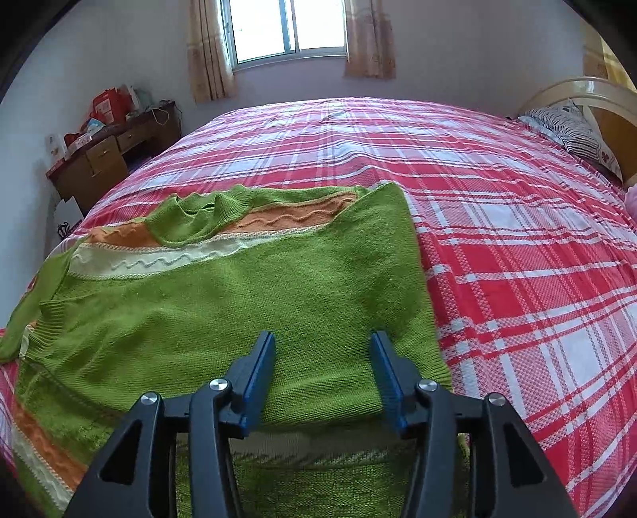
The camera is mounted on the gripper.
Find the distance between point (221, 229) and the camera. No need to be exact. ~21 cm.
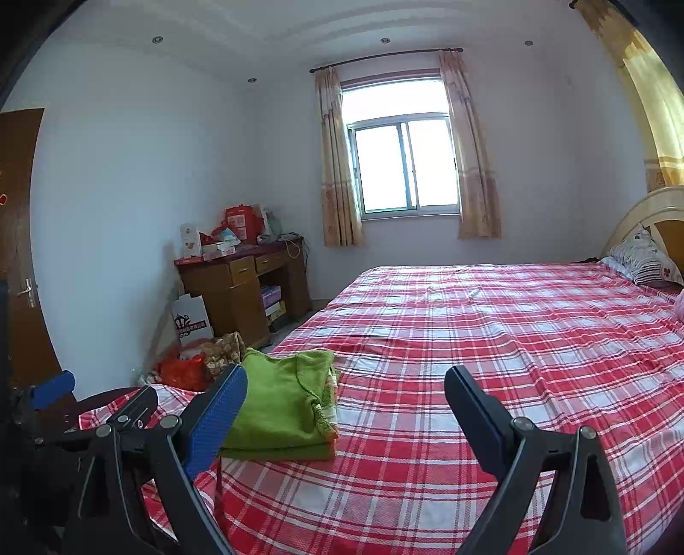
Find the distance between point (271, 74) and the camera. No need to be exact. ~215 cm.
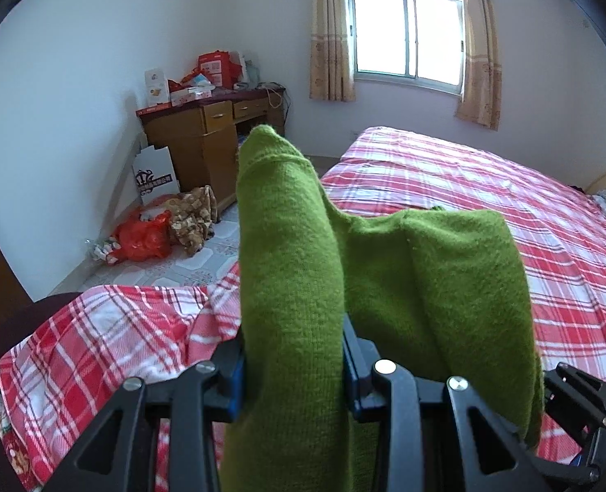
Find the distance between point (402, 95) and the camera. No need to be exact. ~172 cm.
